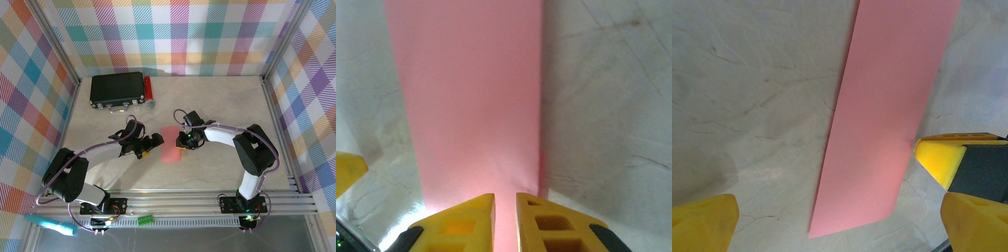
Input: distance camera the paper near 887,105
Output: 0.166 meters.
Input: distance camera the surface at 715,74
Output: 0.086 meters.
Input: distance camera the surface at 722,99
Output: 0.090 meters.
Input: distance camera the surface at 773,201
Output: 0.124 meters.
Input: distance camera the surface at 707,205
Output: 0.078 meters.
